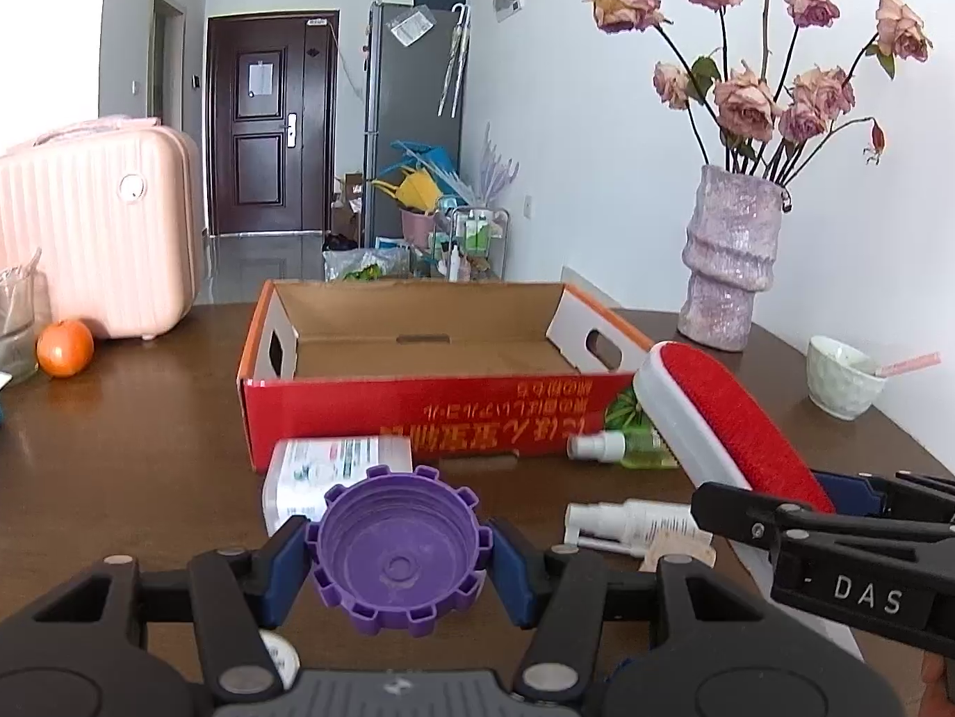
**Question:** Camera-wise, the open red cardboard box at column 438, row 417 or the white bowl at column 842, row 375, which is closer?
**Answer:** open red cardboard box

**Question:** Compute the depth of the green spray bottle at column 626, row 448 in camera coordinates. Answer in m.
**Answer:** 0.357

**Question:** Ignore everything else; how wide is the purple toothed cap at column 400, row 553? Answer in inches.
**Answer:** 1.8

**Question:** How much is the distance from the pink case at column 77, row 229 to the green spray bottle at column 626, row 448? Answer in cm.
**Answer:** 55.8

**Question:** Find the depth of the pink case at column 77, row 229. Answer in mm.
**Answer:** 449

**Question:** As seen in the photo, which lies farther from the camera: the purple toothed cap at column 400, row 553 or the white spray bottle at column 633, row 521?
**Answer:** white spray bottle

